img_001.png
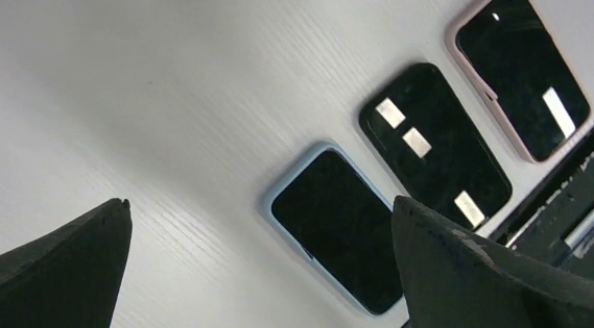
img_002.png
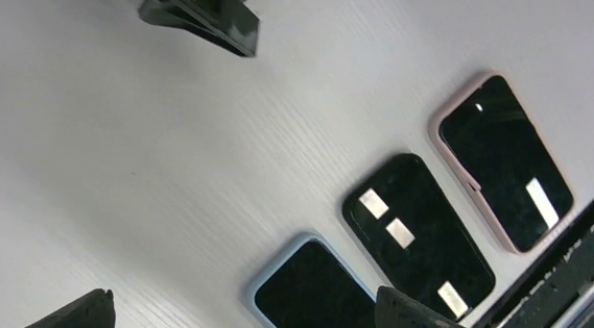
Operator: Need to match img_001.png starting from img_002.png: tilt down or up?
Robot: Down
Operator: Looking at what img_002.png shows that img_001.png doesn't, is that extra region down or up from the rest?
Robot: Up
